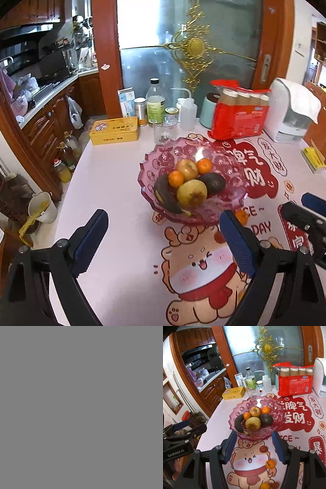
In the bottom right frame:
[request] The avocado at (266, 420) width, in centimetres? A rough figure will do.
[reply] 6 cm
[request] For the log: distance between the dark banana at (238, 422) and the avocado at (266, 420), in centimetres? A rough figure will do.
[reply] 13 cm
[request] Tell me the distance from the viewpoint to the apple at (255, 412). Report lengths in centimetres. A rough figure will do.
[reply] 39 cm
